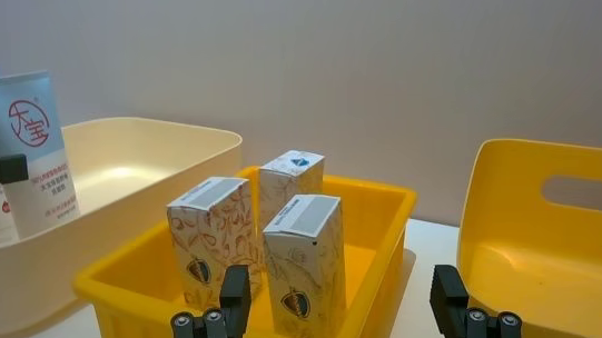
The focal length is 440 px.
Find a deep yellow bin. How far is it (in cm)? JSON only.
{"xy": [125, 304], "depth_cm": 24.9}
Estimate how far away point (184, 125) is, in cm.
59.4
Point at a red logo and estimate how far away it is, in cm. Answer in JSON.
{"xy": [30, 122], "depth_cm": 34.8}
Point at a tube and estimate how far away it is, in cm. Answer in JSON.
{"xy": [16, 106], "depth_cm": 33.8}
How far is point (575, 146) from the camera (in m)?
0.396
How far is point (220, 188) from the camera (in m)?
0.321
